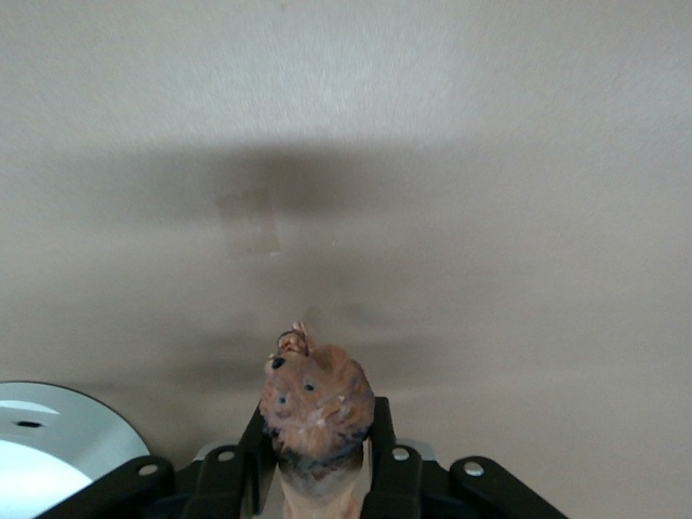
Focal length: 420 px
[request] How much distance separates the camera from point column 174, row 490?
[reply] Approximately 10.9 centimetres
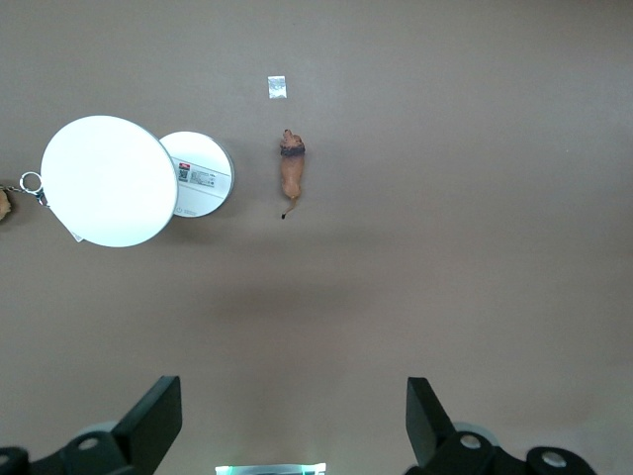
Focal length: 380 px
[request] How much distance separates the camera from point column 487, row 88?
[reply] Approximately 57.5 centimetres
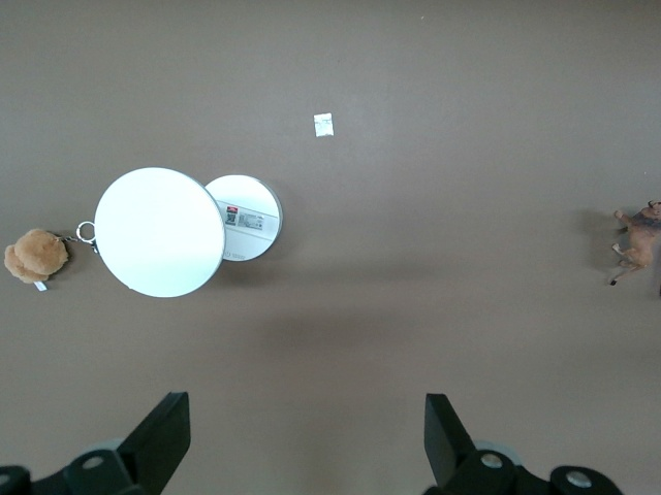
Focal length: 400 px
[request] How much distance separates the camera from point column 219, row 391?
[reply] Approximately 61.6 centimetres
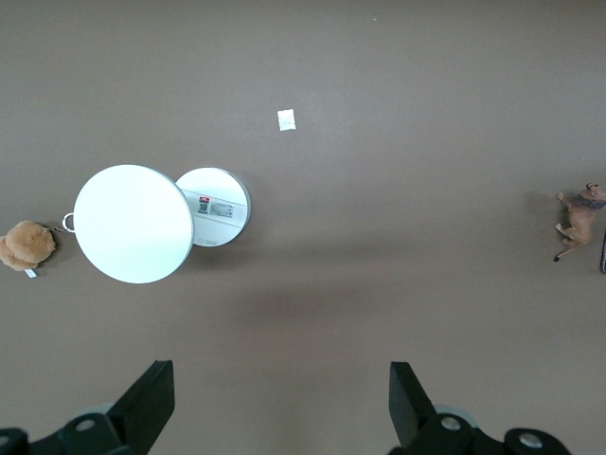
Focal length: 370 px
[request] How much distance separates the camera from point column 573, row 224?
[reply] Approximately 55.4 centimetres
